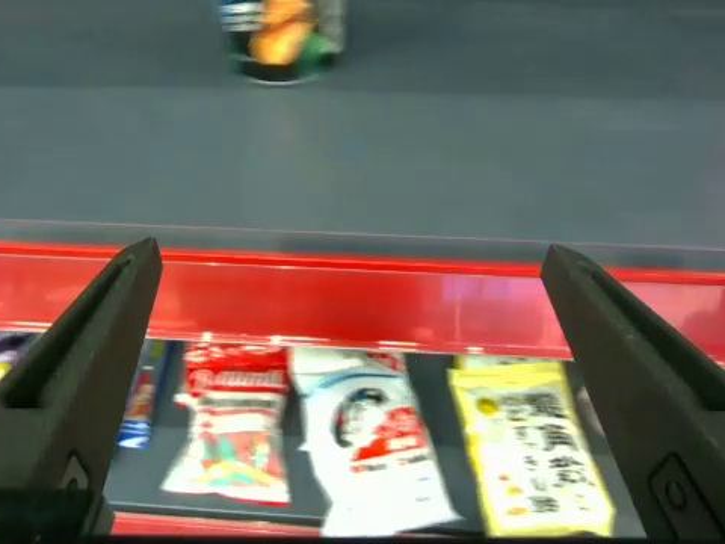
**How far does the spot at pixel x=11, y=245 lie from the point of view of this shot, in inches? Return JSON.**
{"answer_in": 7.0}

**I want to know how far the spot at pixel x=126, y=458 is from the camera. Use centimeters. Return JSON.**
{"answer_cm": 44.1}

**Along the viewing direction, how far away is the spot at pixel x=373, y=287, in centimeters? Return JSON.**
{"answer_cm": 18.0}

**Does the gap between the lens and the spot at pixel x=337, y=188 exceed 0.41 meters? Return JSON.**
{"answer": false}

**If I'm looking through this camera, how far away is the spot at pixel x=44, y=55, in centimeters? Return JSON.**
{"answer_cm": 27.1}

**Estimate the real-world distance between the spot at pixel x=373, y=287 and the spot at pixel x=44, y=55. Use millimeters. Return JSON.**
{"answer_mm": 244}

